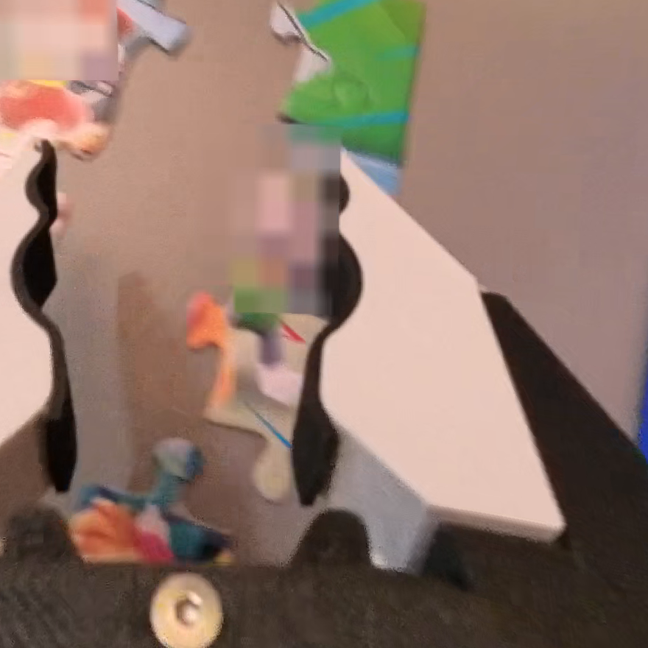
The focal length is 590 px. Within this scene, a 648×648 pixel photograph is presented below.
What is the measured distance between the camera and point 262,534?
0.178m

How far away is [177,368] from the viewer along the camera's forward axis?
175 mm

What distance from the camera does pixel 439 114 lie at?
22.3cm

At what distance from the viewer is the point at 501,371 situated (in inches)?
3.42

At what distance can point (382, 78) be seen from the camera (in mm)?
217

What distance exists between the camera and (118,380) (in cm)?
16.8

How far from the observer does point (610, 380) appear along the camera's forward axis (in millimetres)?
227

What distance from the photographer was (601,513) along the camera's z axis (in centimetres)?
7.4

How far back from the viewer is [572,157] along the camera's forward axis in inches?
9.43
